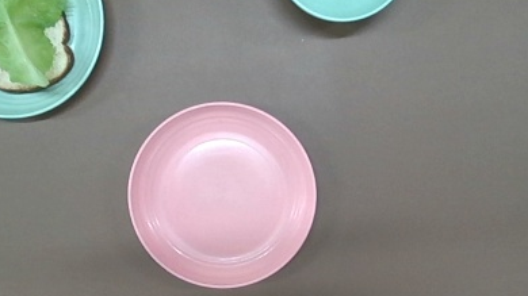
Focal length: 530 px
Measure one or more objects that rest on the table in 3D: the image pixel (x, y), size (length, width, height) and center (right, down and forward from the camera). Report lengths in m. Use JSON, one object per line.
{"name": "pink plate", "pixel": [222, 195], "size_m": [0.194, 0.193, 0.019], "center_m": [-0.044, 0.052, 0.564]}

